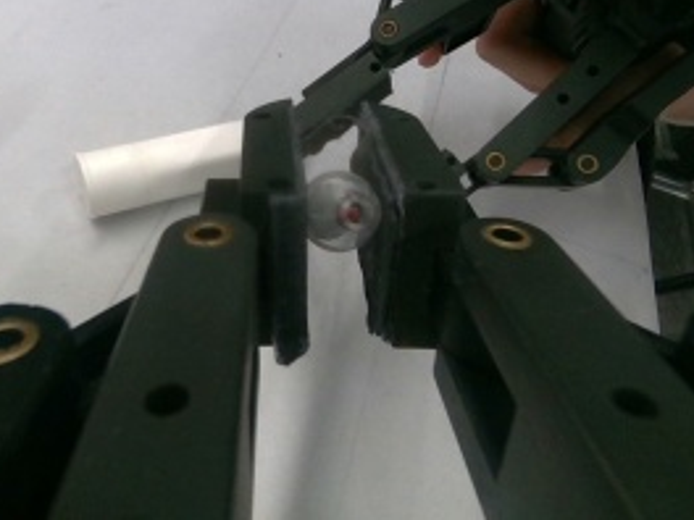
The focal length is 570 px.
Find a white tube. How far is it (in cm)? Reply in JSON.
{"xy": [145, 172], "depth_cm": 20.5}
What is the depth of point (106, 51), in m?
0.274
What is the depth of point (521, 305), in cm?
6.7
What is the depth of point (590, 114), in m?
0.152
